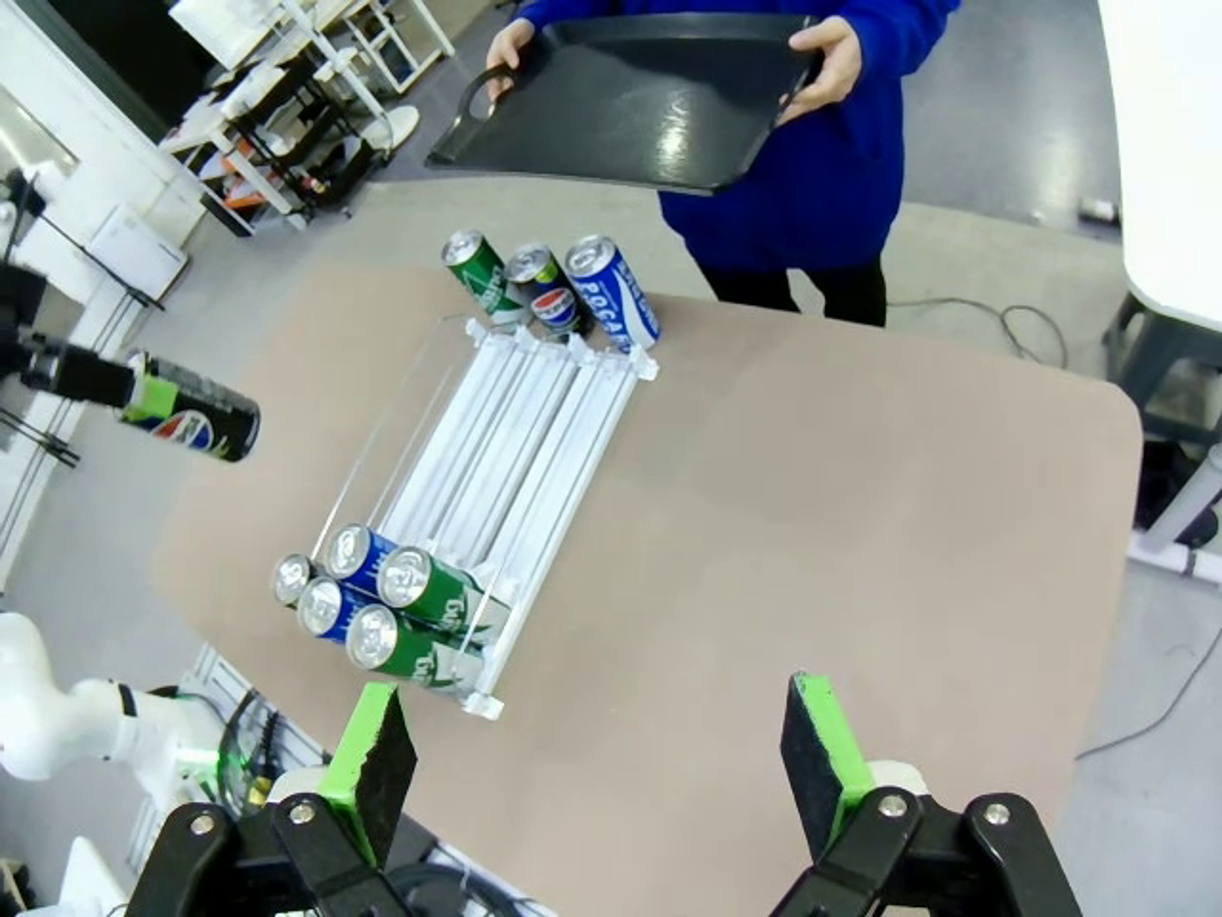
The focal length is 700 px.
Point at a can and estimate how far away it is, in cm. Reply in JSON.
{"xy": [596, 266], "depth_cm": 61.5}
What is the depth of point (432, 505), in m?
0.73
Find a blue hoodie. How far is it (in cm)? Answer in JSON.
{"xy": [816, 201], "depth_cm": 78.8}
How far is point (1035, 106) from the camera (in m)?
1.71
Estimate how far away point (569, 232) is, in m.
2.13
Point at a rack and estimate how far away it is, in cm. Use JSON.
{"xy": [485, 453], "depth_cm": 73.0}
